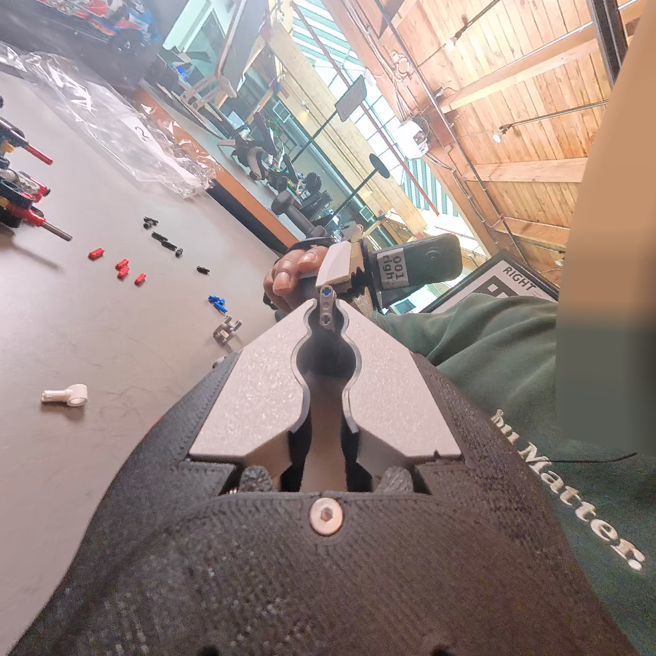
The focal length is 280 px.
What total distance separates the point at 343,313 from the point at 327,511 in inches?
3.10

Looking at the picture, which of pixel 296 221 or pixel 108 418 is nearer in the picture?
pixel 108 418

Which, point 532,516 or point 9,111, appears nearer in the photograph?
point 532,516

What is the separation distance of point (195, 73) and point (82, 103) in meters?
3.896

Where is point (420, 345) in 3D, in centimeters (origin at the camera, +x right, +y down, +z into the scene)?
(15.3, 2.8, 45.3)

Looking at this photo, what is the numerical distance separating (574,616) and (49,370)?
202 millimetres

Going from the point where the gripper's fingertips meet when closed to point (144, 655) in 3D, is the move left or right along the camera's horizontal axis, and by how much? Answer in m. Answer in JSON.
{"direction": "left", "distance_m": 0.024}

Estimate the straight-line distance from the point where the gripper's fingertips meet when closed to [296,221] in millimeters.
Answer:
634

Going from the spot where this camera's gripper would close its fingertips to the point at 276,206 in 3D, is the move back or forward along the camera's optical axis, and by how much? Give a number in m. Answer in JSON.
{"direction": "forward", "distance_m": 0.549}

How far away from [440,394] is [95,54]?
0.678 meters

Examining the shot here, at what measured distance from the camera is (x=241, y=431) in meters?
0.069

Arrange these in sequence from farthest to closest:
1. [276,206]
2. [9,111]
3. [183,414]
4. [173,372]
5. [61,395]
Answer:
[276,206]
[9,111]
[173,372]
[61,395]
[183,414]

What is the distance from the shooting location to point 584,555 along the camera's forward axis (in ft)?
0.588

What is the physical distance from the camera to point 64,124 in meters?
0.330

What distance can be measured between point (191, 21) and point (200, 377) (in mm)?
5315

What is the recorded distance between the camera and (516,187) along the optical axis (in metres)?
4.199

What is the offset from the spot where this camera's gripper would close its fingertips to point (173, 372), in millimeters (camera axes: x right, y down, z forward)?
(-110, 46, 42)

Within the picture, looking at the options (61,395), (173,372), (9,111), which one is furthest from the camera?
(9,111)

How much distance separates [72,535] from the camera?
10.5 centimetres

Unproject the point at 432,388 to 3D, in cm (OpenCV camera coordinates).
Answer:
(3.1, 1.8, 8.2)

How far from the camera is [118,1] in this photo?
1.299 ft

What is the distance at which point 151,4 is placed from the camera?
1.397 ft

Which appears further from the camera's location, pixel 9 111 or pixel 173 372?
pixel 9 111

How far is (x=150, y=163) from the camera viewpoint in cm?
41.3

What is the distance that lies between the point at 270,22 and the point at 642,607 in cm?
685.0

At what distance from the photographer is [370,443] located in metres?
0.068

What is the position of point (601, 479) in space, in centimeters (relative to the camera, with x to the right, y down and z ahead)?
(19.8, 11.0, 19.9)
